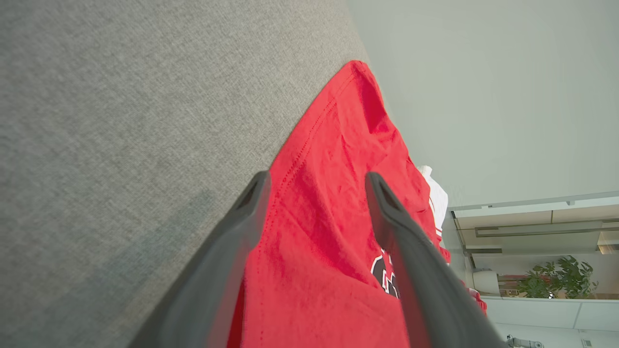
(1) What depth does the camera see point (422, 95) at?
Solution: About 66 centimetres.
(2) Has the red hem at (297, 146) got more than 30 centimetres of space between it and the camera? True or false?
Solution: false
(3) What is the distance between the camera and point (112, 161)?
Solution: Its depth is about 9 centimetres.
